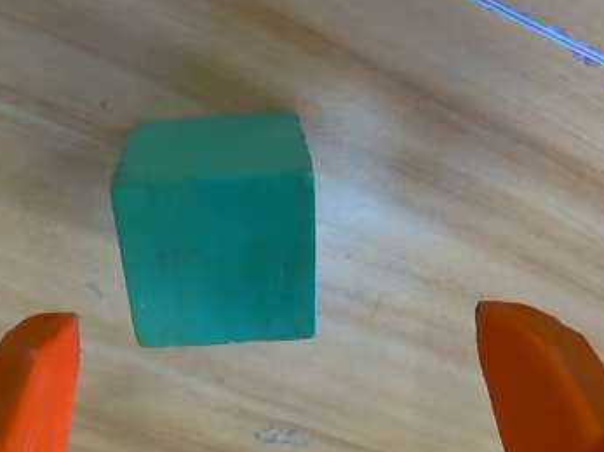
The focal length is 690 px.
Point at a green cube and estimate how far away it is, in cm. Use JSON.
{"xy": [213, 230], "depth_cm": 14.0}
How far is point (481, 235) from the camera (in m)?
0.185
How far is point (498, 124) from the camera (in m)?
0.169
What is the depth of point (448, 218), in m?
0.183
